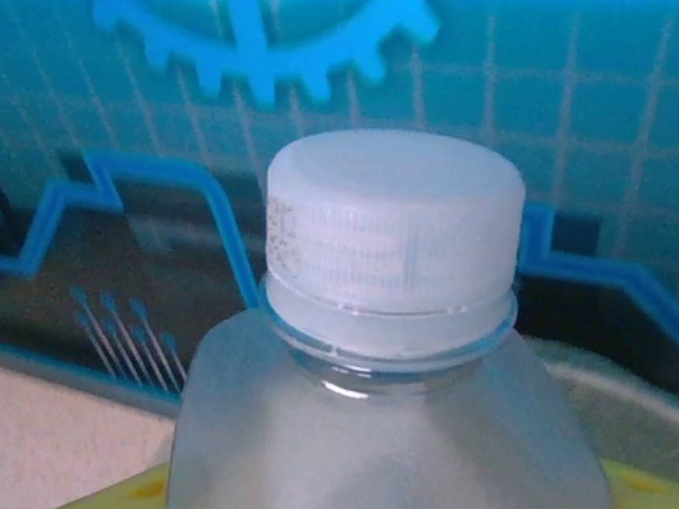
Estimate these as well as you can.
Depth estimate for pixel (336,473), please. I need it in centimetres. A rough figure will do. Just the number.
6
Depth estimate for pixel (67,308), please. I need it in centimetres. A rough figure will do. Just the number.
61
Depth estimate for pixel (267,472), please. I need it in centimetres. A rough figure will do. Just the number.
6
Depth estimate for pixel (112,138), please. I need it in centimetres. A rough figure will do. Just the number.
42
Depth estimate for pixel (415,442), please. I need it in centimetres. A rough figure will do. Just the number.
6
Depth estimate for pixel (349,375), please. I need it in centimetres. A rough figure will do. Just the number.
7
